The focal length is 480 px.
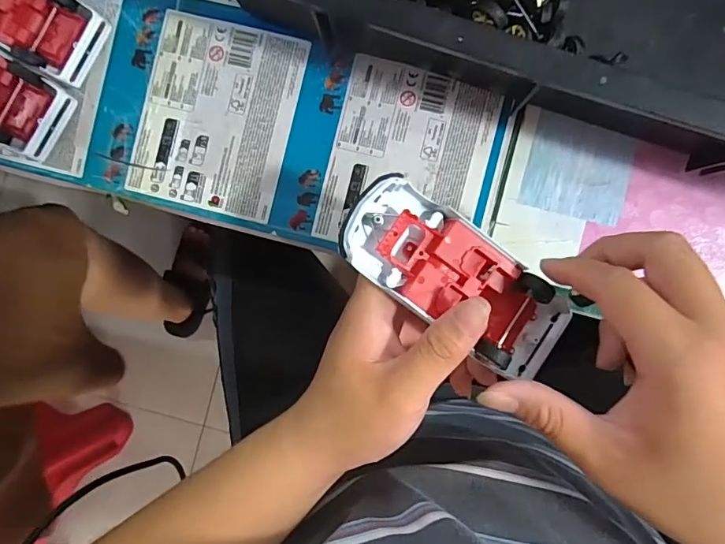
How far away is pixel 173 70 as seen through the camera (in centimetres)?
35.0

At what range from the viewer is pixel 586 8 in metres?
0.33

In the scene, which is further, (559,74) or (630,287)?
(559,74)

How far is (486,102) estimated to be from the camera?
1.106ft

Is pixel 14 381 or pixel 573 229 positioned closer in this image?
pixel 573 229

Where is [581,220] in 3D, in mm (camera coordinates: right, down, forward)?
(153, -36, 334)

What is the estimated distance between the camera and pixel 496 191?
1.109 ft

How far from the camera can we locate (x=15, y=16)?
32.6cm

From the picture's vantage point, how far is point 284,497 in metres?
0.27

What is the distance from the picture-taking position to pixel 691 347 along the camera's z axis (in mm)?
186

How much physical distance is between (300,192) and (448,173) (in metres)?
0.11

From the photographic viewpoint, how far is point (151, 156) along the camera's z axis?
0.35 metres

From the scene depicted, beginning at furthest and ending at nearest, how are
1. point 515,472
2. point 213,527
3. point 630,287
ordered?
point 515,472 > point 213,527 > point 630,287

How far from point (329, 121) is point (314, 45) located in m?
0.06

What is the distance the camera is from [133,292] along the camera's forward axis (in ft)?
2.45

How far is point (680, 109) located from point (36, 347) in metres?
0.59

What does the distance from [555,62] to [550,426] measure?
17.9 cm

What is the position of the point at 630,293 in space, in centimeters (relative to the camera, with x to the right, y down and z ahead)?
(11.3, 0.9, 20.3)

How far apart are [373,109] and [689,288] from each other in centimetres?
22.6

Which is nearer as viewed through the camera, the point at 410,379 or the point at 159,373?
the point at 410,379

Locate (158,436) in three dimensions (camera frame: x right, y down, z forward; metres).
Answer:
(-0.451, 0.363, 1.061)

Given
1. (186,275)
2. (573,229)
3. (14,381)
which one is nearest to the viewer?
(573,229)

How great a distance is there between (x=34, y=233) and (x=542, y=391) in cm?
56.0
